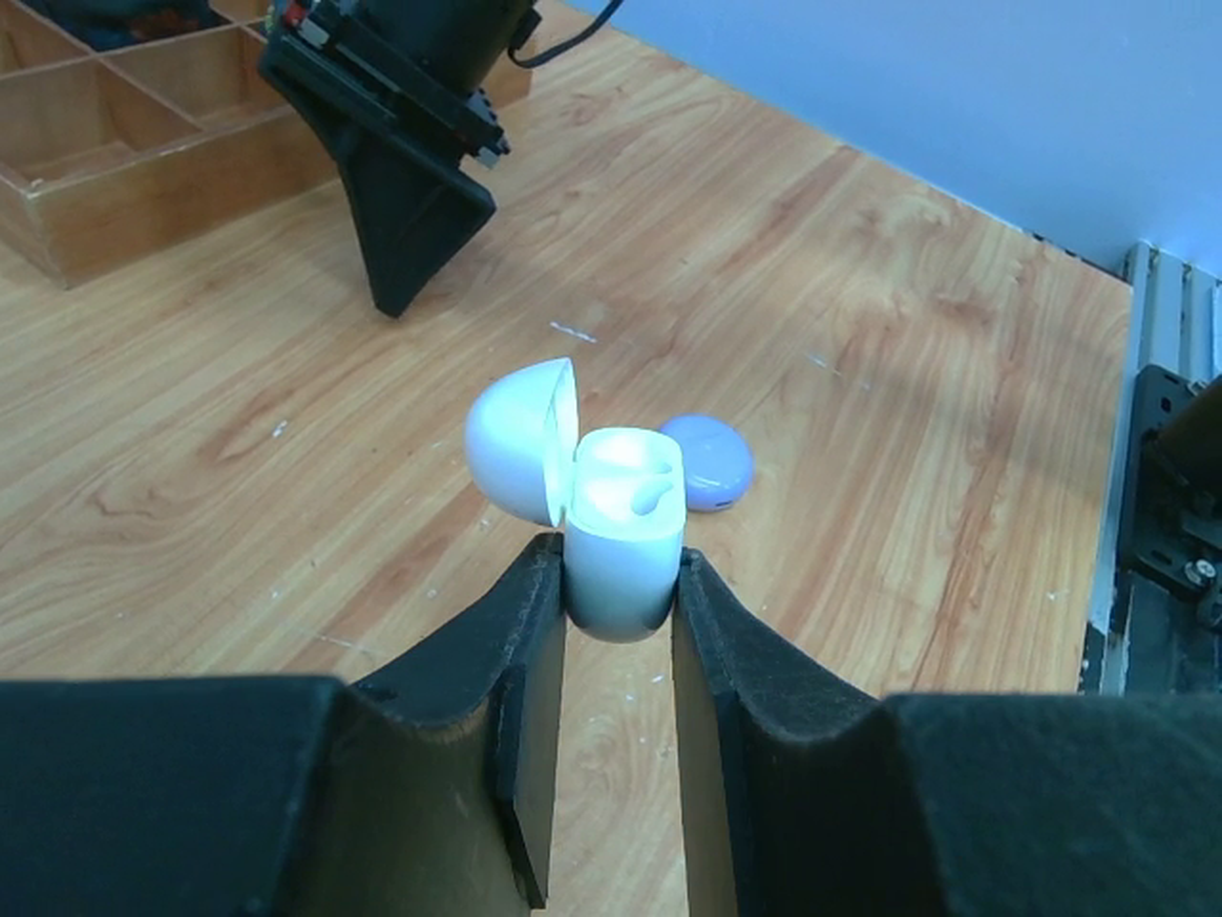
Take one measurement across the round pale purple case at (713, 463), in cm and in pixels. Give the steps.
Real span: about 4.6 cm
Endpoints: (697, 415), (728, 505)
Span in pixels = sqrt((728 - 697)^2 + (505 - 415)^2) = 95 px
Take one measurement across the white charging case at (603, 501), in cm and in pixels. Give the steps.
Real span: about 4.7 cm
Endpoints: (512, 373), (671, 597)
Span in pixels = sqrt((671 - 512)^2 + (597 - 373)^2) = 275 px
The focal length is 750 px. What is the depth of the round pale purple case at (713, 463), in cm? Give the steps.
Depth = focal length * real span / span in pixels = 750 * 4.6 / 95 = 36.3 cm
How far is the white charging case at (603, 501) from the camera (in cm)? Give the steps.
Depth = focal length * real span / span in pixels = 750 * 4.7 / 275 = 12.8 cm
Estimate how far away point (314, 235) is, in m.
0.402
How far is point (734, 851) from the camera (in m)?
0.062
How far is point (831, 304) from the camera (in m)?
0.474
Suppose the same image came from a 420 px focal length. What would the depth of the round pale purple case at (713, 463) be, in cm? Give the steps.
Depth = focal length * real span / span in pixels = 420 * 4.6 / 95 = 20.3 cm
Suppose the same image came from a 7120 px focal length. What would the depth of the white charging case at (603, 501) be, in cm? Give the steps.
Depth = focal length * real span / span in pixels = 7120 * 4.7 / 275 = 121.7 cm
